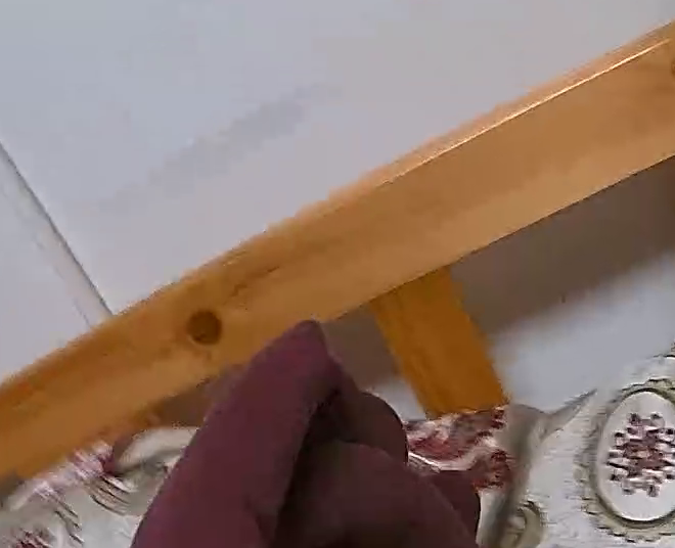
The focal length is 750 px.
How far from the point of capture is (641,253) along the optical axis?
0.38 m

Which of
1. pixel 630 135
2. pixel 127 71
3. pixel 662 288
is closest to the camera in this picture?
pixel 630 135

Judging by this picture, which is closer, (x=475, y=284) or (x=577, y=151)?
(x=577, y=151)

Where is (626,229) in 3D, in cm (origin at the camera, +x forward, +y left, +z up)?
(37.7, -15.1, 2.7)

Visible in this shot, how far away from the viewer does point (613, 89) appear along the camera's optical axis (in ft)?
1.10

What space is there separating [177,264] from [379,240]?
0.15m

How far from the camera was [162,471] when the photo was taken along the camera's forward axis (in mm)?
409

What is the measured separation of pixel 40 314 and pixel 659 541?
1.330 feet

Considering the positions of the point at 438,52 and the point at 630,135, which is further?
the point at 438,52

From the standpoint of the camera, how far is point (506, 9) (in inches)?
15.60

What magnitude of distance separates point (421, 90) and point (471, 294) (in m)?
0.12

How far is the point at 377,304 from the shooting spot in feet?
1.27

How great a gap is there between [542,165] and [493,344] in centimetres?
10.2

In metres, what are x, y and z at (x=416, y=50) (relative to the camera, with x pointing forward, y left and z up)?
(0.410, -0.047, 0.124)

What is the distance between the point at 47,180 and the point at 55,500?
0.20m

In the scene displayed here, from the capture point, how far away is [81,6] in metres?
0.42

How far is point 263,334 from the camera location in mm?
399

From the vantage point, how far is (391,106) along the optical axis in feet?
1.38

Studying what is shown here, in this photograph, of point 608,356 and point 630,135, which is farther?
point 608,356

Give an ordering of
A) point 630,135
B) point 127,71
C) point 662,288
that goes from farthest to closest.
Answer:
1. point 127,71
2. point 662,288
3. point 630,135

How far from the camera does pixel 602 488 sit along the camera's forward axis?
11.91 inches

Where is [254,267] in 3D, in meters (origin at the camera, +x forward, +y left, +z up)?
(0.390, 0.042, 0.003)

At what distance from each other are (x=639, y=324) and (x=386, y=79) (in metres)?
0.19
